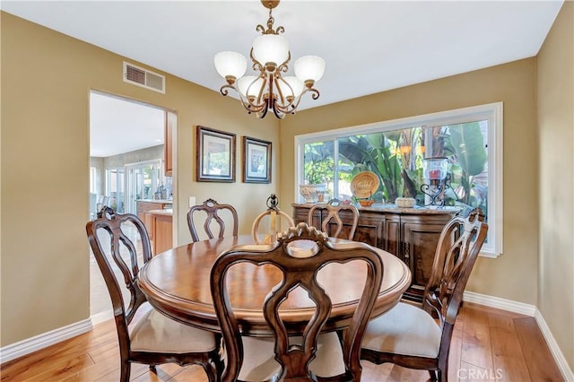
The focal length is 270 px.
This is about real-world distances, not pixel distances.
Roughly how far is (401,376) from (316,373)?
924 millimetres

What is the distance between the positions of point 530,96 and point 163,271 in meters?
3.28

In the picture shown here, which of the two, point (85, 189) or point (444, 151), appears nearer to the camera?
point (85, 189)

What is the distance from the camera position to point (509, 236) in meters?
2.51

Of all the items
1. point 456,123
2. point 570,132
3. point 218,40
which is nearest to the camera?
point 570,132

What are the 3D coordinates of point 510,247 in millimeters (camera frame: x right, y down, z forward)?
(2117, 530, 2510)

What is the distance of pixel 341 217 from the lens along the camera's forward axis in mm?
3059

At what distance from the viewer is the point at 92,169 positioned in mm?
9773

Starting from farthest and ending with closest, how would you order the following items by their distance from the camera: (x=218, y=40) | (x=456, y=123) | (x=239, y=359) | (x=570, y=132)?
(x=456, y=123), (x=218, y=40), (x=570, y=132), (x=239, y=359)

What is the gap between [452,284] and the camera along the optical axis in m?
1.41

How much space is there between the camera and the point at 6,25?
183cm

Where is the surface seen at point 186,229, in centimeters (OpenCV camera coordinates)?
(-112, 42, 295)

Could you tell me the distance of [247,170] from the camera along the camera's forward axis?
364 centimetres

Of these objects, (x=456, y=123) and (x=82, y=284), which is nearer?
(x=82, y=284)

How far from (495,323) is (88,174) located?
3.70 m

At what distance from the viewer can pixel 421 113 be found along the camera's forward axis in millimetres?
2967

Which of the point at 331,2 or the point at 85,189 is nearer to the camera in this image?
the point at 331,2

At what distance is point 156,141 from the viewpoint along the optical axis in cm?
660

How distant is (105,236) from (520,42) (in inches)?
311

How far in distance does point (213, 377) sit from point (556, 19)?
3106mm

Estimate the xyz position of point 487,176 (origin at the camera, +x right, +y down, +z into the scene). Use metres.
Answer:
(2.01, -0.15, 2.66)

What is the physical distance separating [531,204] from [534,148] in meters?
0.50

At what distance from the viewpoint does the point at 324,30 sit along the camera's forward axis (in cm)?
200
